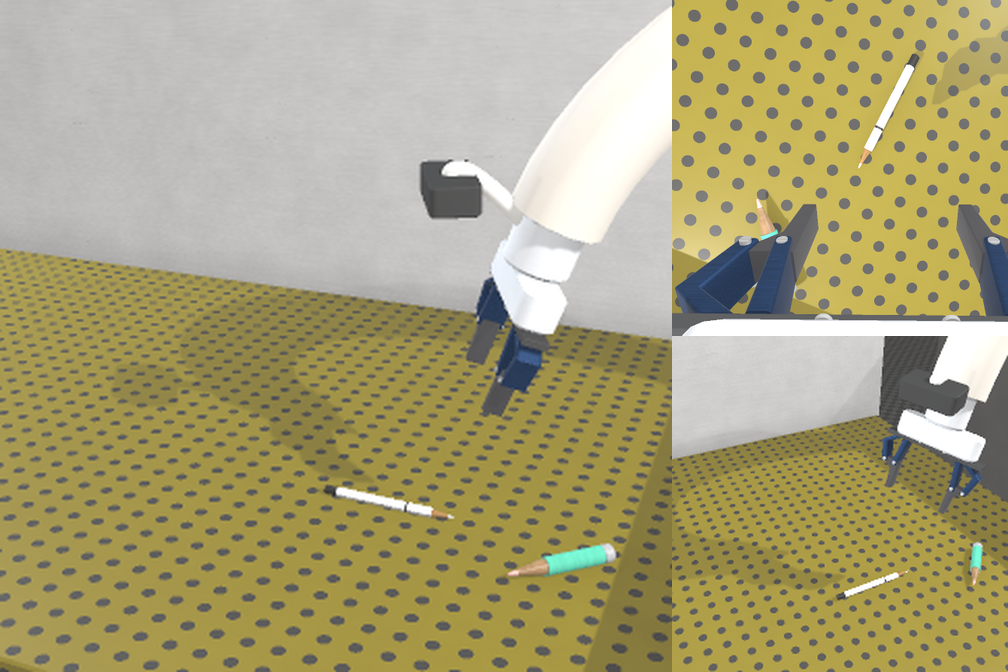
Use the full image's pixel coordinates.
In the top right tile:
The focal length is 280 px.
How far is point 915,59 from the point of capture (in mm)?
248

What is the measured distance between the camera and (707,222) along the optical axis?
0.903 feet

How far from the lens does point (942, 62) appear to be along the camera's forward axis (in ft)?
0.84

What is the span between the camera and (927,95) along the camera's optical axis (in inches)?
10.13

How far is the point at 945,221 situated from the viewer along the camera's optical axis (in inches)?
10.34

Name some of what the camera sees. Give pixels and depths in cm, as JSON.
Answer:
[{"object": "pencil", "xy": [889, 107], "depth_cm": 25.3}]

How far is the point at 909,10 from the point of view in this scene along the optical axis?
0.25m

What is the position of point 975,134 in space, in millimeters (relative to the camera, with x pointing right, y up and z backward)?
(131, 33, -256)

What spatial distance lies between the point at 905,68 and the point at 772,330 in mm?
234

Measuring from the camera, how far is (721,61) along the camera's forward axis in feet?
0.88

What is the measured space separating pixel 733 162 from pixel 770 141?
0.04 m

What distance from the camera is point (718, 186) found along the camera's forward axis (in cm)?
27.3

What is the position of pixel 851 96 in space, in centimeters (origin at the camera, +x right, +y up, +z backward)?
(1.3, 6.6, -26.2)
